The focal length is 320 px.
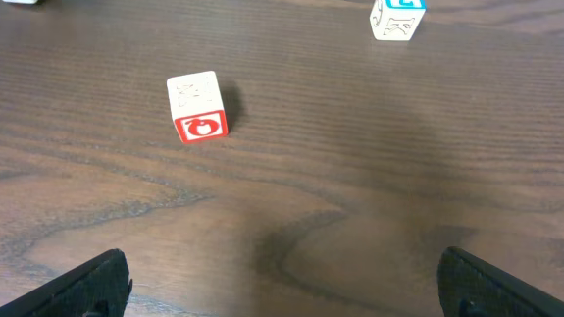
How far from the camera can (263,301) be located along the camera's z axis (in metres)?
0.165

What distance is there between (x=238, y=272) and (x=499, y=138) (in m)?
0.195

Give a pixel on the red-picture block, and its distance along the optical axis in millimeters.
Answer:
(196, 106), 184 millimeters

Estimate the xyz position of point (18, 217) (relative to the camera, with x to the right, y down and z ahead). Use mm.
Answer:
(-150, 33, 178)

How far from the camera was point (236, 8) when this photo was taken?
265mm

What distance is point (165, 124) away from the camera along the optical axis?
8.28 inches

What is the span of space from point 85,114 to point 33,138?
0.034 m

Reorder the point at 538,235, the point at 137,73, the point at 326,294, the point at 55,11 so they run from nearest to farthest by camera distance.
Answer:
1. the point at 326,294
2. the point at 538,235
3. the point at 137,73
4. the point at 55,11

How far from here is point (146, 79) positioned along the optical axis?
22.7 centimetres

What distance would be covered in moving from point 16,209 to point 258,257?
5.60 inches

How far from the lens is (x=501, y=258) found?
0.597ft

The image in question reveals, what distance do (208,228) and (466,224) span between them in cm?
15.2

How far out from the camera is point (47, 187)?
18.6 centimetres

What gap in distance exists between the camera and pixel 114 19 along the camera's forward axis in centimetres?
25.2

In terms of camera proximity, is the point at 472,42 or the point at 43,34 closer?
the point at 43,34

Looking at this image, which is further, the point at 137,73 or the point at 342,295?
the point at 137,73

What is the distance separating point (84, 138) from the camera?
202 mm

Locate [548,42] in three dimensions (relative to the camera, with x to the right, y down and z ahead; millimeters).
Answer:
(224, -97, 266)
